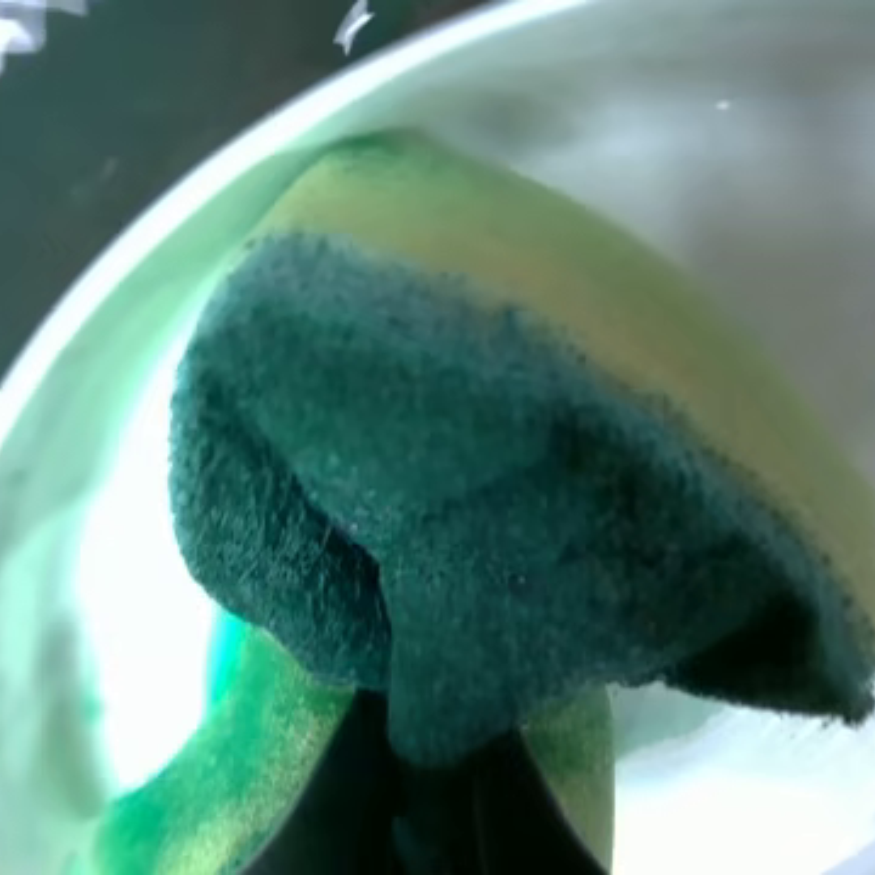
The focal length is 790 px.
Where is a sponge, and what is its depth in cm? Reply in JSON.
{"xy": [523, 501], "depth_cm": 7.6}
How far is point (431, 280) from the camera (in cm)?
7.6
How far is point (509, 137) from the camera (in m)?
0.09
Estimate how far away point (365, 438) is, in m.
0.08
